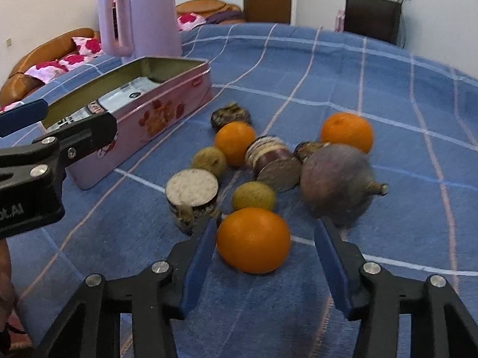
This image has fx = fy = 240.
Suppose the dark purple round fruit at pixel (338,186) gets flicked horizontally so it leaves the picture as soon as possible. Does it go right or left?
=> right
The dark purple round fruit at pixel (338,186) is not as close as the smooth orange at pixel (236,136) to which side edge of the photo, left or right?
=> left
